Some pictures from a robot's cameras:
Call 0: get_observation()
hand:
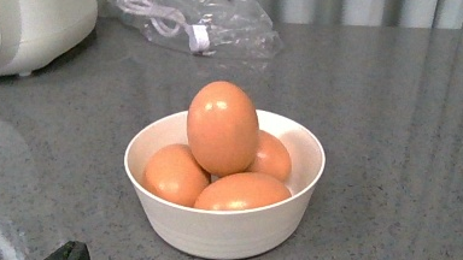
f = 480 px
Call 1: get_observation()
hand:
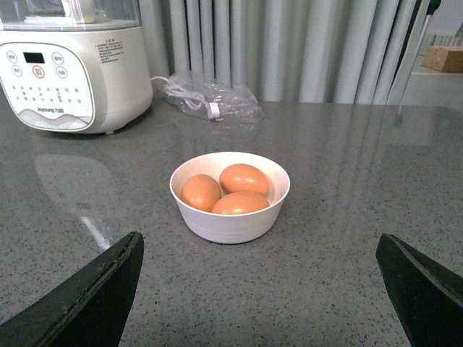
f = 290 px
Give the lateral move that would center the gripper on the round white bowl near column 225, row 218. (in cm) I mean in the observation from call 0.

left 1.4

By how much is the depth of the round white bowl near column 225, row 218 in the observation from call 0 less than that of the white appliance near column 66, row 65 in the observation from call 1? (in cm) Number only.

16.7

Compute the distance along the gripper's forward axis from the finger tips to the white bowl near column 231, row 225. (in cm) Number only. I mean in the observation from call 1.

11.7

